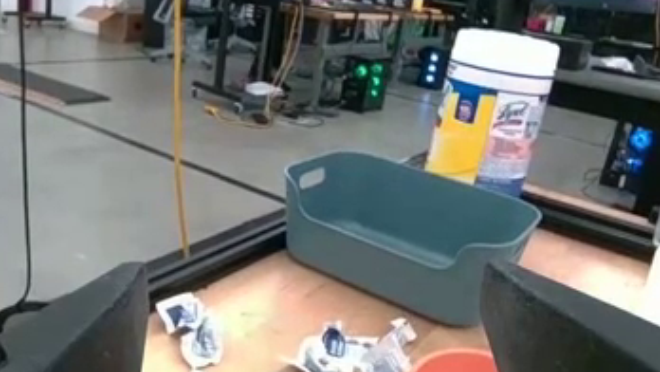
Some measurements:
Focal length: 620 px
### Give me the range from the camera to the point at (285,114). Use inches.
170.7 in

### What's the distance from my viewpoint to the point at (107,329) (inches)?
3.2 in

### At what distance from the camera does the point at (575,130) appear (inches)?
180.2 in

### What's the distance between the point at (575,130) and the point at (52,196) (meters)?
3.606 m

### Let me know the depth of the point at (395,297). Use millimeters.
496 mm

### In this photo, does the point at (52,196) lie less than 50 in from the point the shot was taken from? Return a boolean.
False

